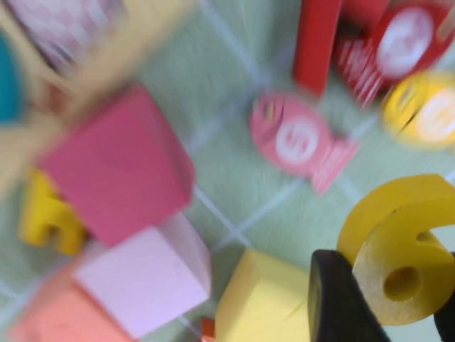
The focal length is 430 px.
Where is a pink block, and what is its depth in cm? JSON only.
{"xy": [124, 170], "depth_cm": 15.2}
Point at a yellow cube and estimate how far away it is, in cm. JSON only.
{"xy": [263, 304], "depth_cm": 17.7}
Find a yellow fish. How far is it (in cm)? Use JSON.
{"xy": [419, 107], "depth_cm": 17.0}
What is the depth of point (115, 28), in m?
0.164
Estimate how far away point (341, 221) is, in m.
0.196
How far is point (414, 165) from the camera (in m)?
0.188
